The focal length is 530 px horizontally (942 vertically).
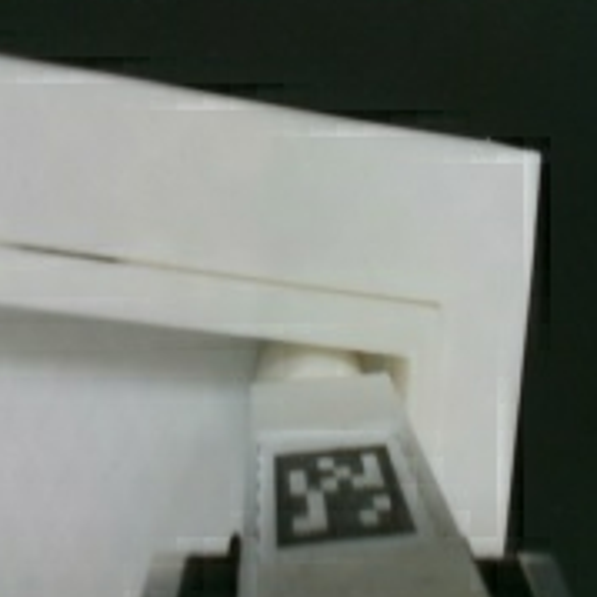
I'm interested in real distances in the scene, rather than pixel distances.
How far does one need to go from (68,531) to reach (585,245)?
151mm

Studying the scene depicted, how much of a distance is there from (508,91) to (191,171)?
0.09 meters

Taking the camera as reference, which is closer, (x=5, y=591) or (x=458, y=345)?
(x=458, y=345)

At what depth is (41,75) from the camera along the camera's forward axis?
10.8 centimetres

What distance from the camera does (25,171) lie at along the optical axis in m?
0.11

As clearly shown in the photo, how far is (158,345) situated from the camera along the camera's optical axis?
0.14 metres

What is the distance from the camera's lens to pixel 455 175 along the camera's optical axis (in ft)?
0.38

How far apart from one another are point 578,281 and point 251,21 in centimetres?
10.0

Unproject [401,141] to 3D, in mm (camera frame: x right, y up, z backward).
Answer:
(22, 19, -113)

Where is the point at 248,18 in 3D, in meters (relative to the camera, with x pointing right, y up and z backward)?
(-0.013, 0.040, -0.136)

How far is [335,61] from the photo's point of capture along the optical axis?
0.452 feet

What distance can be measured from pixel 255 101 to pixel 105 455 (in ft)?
0.22

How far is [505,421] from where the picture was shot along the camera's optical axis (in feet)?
0.40

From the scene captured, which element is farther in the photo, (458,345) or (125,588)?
(125,588)

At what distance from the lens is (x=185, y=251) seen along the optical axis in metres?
0.11

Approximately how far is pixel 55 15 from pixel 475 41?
10.7 cm

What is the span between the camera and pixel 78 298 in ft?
0.37

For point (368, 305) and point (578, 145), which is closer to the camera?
point (368, 305)

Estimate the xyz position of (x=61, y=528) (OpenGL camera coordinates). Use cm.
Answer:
(-6.5, -3.5, -14.6)

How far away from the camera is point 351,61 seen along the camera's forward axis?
138 mm
